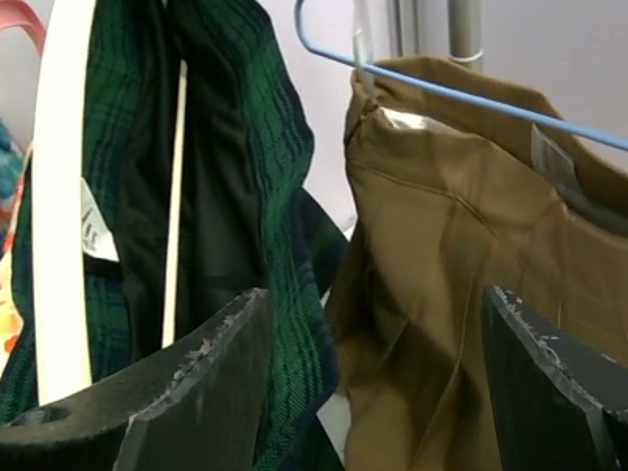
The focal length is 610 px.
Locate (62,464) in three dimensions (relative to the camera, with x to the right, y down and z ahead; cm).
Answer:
(-2.2, 2.0, 5.7)

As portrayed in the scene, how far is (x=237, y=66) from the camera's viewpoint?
0.32m

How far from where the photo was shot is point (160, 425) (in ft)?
0.26

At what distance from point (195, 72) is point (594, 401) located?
1.004 ft

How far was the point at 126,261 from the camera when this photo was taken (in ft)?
0.97

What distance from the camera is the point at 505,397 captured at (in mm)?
123

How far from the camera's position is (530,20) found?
600mm

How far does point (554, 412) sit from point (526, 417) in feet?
0.06

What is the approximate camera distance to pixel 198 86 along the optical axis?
0.34m

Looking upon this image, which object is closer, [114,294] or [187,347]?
[187,347]

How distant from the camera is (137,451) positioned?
73mm

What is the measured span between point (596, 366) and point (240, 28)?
27.9cm

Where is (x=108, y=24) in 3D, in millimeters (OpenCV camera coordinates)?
(-110, -114, 345)

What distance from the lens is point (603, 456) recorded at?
0.225 feet

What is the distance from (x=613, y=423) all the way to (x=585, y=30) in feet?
1.91

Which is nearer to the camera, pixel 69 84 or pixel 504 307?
pixel 504 307

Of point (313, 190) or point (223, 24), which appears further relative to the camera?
point (313, 190)

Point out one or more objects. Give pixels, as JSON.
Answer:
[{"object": "label", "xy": [552, 153]}, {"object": "plaid garment", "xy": [238, 165]}, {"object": "hanger", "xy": [579, 134]}]
